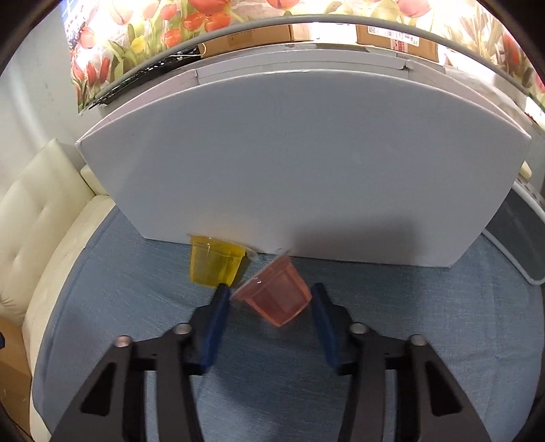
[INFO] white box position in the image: x=307, y=170
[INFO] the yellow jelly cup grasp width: 1.3 in
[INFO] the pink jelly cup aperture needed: 1.2 in
